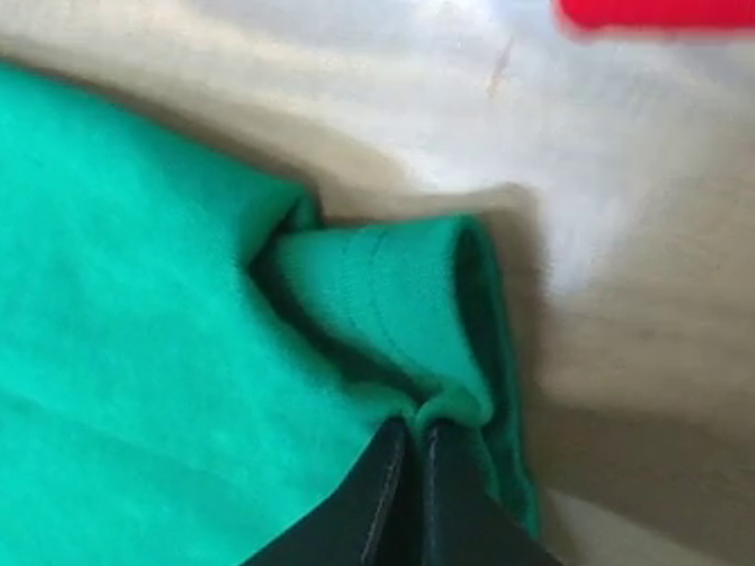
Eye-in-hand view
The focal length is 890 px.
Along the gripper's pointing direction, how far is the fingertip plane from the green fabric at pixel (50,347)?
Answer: 4.0 centimetres
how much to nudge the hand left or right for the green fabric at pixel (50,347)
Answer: 8.2 centimetres to the left
